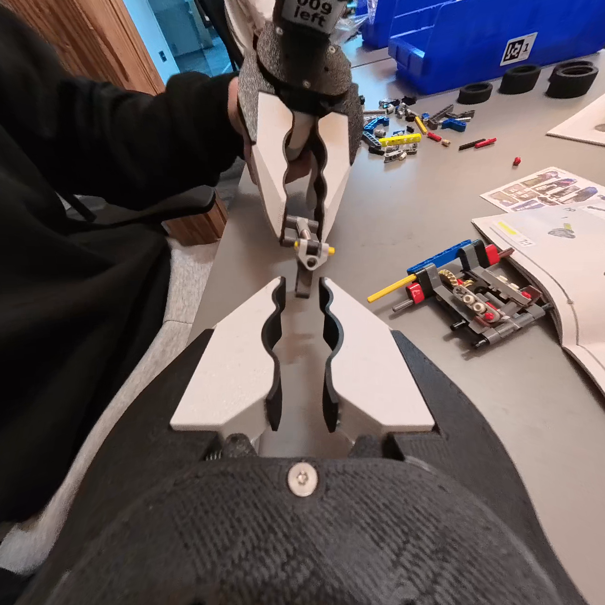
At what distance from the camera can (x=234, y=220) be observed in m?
0.32

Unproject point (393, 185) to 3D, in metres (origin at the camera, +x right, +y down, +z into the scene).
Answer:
(0.106, -0.137, 0.297)

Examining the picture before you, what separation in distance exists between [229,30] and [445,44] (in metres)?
1.02

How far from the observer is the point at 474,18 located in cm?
35.6

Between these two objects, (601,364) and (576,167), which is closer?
(601,364)

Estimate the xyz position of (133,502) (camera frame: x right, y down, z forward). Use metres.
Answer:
(-0.033, 0.039, 0.050)

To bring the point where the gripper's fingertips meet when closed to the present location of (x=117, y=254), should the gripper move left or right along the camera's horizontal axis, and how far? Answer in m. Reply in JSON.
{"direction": "left", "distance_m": 0.222}

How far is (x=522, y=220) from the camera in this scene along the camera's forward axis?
0.22 m

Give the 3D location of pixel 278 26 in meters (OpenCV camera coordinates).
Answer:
(-0.017, -0.199, 0.183)

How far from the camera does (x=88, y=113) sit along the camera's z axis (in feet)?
0.96

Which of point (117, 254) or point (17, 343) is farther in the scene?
point (117, 254)

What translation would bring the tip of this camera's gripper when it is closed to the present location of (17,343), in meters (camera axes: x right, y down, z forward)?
(-0.212, 0.045, 0.037)

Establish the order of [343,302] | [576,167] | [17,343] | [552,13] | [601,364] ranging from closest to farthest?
1. [343,302]
2. [601,364]
3. [17,343]
4. [576,167]
5. [552,13]

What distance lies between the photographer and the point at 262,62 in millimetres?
175

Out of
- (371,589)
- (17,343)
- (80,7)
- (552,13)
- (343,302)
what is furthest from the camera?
(80,7)

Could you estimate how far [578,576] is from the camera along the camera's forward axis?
10.5 cm

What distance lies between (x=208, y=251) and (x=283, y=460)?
399 mm

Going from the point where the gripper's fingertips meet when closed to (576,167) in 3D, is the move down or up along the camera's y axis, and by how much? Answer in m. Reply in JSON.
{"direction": "up", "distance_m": 0.120}

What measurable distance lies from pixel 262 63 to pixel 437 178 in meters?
0.21

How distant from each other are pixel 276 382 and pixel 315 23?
0.26m

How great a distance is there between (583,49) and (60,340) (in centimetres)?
79.1

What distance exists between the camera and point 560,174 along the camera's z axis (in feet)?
0.82

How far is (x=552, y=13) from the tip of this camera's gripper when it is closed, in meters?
0.57

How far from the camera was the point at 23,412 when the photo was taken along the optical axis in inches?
7.88

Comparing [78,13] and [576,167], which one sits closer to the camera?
[576,167]

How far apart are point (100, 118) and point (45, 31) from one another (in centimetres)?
55.8

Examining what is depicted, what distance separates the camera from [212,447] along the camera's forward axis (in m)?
0.06
